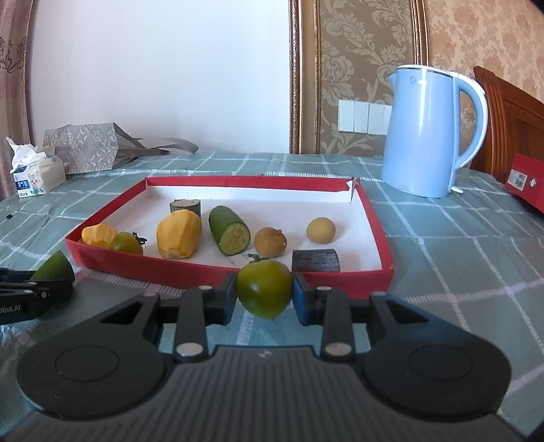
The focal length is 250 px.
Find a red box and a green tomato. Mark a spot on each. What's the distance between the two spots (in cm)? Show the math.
Red box: pixel (142, 206), depth ≈ 35.4 cm
Green tomato: pixel (263, 283), depth ≈ 12.2 cm
Gap across the image ≈ 18.9 cm
Depth gap = 35.4 − 12.2 = 23.2 cm
Total distance = √(gap across the image² + depth gap²) = √(18.9² + 23.2²) = 29.9 cm
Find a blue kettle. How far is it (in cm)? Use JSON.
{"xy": [422, 158], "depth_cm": 37.5}
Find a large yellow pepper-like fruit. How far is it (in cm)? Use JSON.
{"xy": [178, 232], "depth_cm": 23.4}
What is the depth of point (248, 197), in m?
0.36
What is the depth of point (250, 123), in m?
0.78
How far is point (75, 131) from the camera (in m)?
0.51
